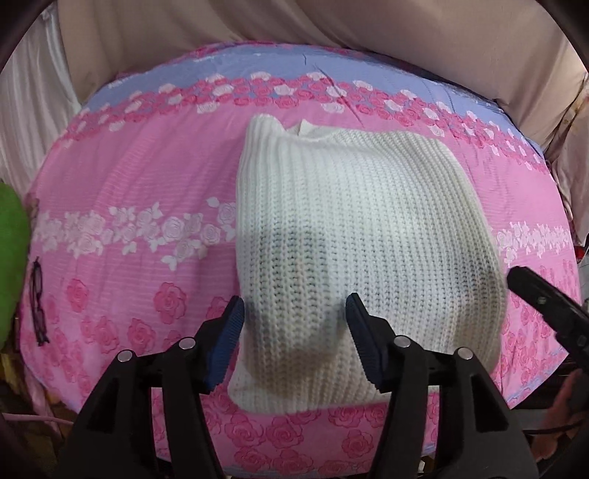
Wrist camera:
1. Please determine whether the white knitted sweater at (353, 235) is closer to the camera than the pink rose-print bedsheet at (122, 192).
yes
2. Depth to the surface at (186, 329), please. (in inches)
6.8 in
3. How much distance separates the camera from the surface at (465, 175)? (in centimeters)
16.8 cm
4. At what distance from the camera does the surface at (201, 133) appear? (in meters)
0.263 m
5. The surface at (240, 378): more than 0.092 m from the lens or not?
yes
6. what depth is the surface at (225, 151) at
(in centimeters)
25.0 cm
